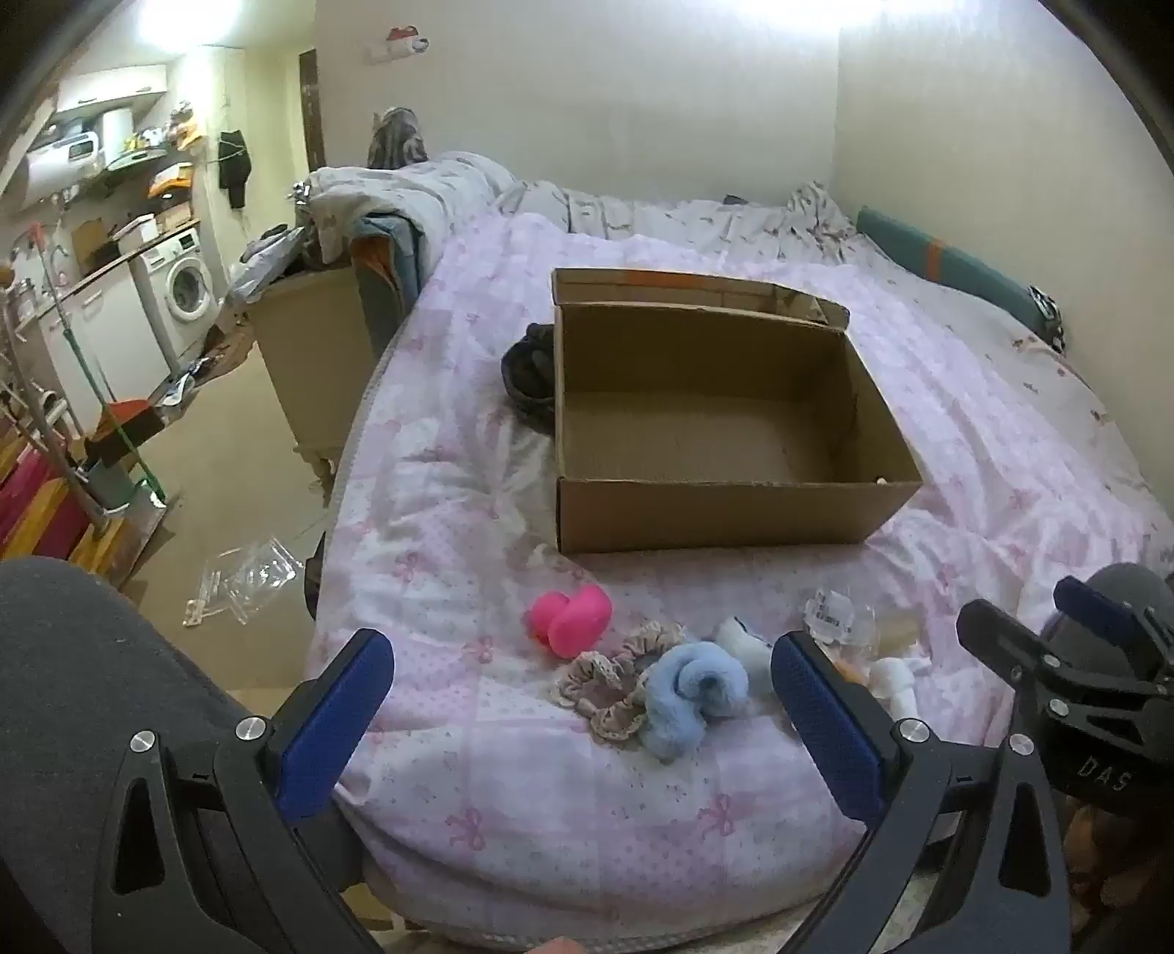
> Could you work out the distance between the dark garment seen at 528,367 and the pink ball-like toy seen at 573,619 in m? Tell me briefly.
Approximately 0.29 meters.
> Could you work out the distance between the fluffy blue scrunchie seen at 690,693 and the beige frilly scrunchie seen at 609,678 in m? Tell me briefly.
Approximately 0.05 meters.
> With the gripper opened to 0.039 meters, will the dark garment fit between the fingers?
no
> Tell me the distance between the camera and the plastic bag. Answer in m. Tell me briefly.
Maybe 0.86 meters.
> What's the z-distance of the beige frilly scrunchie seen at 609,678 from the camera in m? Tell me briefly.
About 0.23 meters.
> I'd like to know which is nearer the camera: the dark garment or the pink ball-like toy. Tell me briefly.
The pink ball-like toy is closest.
